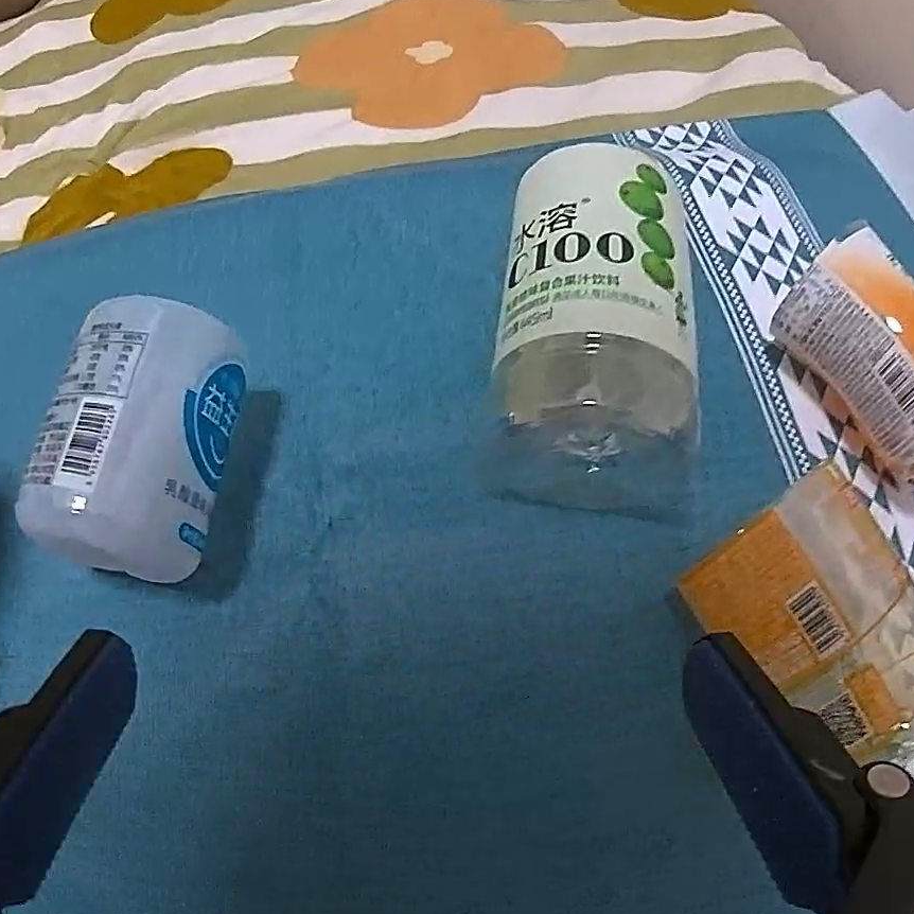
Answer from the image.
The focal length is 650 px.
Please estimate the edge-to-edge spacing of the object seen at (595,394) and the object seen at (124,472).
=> 75 mm
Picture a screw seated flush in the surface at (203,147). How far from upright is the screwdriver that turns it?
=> 3°
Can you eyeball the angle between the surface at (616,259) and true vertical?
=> 89°
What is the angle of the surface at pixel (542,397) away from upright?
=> 18°
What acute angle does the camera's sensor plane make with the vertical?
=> 65°
